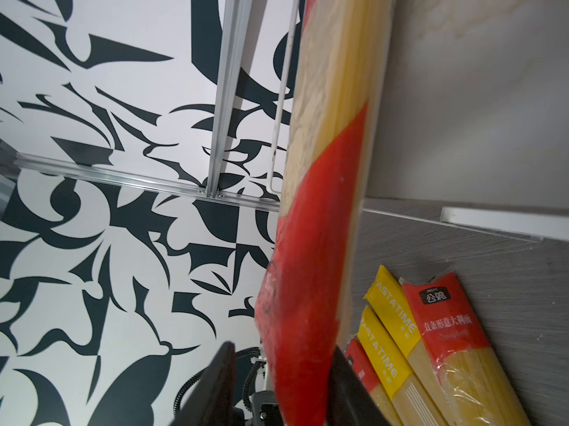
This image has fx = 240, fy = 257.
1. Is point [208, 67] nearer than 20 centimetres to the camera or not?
no
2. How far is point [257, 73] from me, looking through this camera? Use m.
0.407 metres
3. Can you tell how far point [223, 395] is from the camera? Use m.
0.077 metres
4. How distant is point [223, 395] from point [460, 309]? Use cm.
40.3 centimetres
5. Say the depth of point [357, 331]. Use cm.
60.1 centimetres
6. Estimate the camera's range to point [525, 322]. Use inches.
12.2 inches
